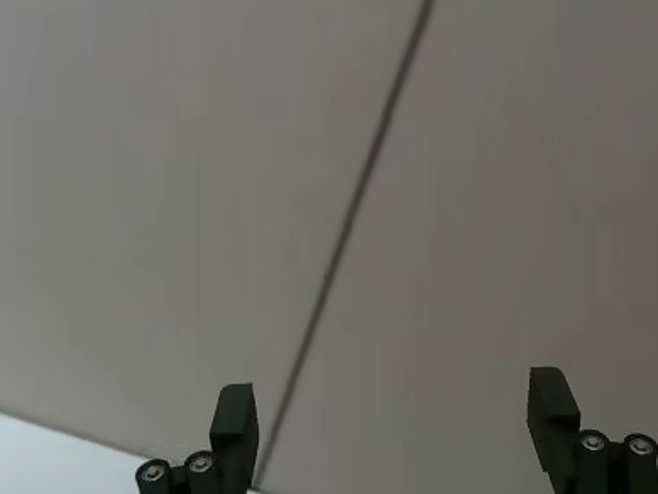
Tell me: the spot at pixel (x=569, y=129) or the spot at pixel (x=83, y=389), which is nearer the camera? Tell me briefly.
Looks like the spot at pixel (x=569, y=129).
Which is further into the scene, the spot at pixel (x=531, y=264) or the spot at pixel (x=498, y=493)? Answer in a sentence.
That would be the spot at pixel (x=498, y=493).
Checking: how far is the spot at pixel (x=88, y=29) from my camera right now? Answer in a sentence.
The depth is 13.6 inches.
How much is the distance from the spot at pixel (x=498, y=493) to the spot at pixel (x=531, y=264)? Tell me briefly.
Looks like 8.0 inches.
